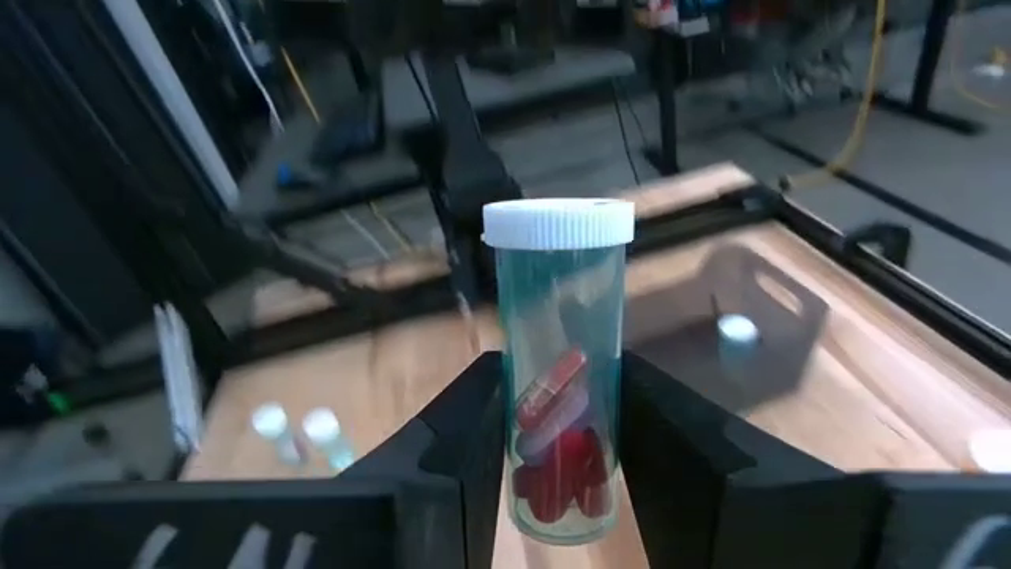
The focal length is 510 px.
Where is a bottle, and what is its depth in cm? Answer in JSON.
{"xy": [272, 429], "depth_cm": 44.1}
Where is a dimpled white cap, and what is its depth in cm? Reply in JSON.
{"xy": [321, 425], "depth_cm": 42.8}
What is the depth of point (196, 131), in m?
2.82
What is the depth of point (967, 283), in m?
1.64
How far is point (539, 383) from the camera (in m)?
0.10
